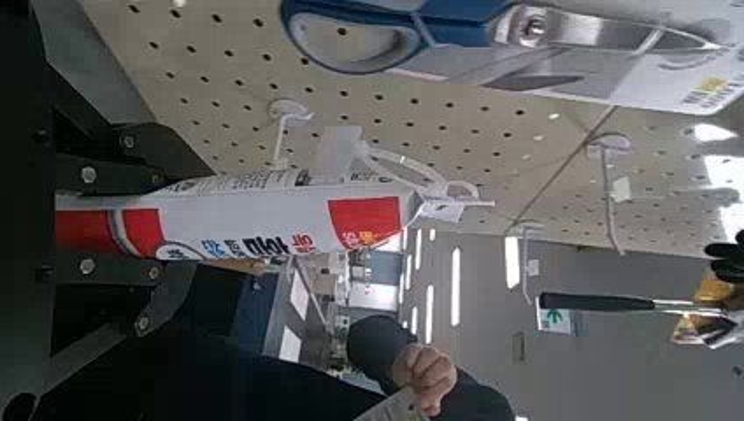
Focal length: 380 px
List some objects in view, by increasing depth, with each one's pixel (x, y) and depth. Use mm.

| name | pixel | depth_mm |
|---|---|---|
| blue handled scissors | [386, 20] | 146 |
| white pegboard hook | [655, 35] | 146 |
| white pegboard hook | [604, 146] | 332 |
| white pegboard hook | [288, 113] | 332 |
| black handled tool | [729, 327] | 464 |

